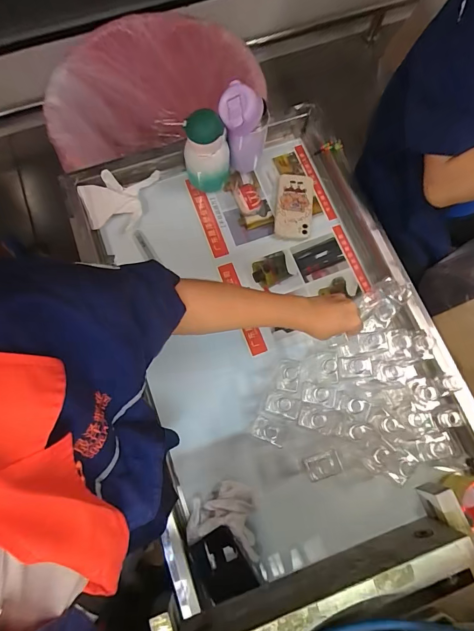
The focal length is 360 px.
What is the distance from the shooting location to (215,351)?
705mm

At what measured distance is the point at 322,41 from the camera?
181.4cm

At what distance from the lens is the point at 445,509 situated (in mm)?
376

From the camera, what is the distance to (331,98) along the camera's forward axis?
172.4 centimetres

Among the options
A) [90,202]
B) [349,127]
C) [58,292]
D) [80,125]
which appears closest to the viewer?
[58,292]

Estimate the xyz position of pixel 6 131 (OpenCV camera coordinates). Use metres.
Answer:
(-0.953, -0.759, 1.449)

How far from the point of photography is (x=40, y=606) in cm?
25.6

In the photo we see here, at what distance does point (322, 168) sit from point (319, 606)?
2.559 feet

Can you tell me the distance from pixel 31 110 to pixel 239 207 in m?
1.140

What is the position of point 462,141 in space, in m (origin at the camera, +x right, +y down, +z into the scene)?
(0.407, -0.314, 0.675)

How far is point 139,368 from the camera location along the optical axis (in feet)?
1.045

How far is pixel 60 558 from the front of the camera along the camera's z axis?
215 millimetres

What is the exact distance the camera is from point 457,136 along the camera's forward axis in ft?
2.196

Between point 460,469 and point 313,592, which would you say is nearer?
point 313,592

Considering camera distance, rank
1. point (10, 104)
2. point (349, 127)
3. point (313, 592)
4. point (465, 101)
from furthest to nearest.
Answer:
1. point (349, 127)
2. point (10, 104)
3. point (465, 101)
4. point (313, 592)

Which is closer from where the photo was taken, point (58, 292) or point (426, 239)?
point (58, 292)

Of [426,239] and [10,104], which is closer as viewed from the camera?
[426,239]

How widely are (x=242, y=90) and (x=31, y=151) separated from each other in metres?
1.291

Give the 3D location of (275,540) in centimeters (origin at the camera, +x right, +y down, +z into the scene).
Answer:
(6.8, 39.7, 62.7)

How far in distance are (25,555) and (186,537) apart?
1.549ft

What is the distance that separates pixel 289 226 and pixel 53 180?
1326 mm

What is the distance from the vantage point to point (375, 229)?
74.3cm

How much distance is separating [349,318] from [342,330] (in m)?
0.022
